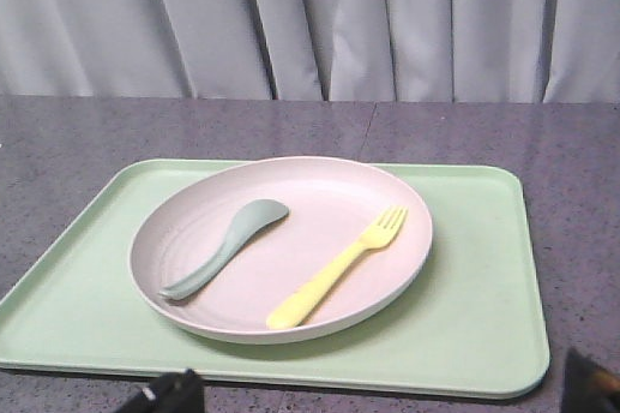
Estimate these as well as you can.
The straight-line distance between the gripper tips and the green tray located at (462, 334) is 11.0 inches.
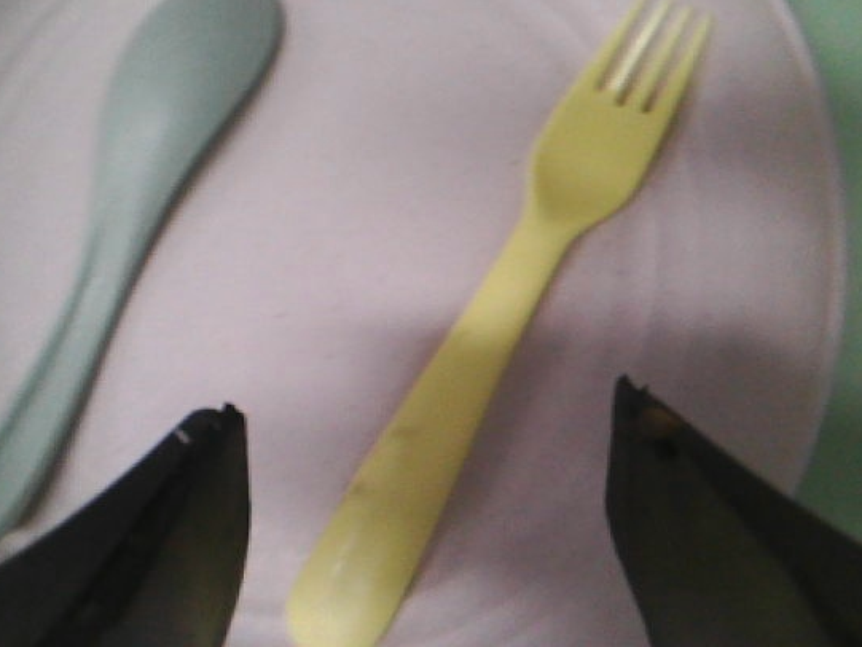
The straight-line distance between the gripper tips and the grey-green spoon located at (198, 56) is 4.8 inches.
